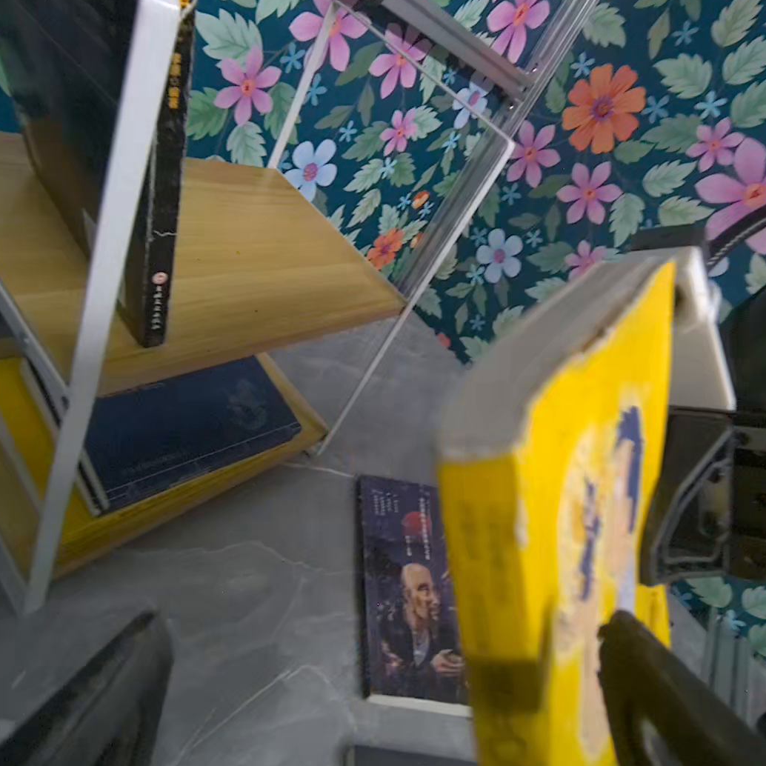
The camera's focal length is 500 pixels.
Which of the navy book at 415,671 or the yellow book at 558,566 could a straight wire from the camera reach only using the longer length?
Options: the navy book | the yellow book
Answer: the navy book
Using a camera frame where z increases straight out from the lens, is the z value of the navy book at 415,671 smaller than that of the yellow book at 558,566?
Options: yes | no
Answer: no
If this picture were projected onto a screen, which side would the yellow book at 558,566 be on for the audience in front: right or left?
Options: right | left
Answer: right
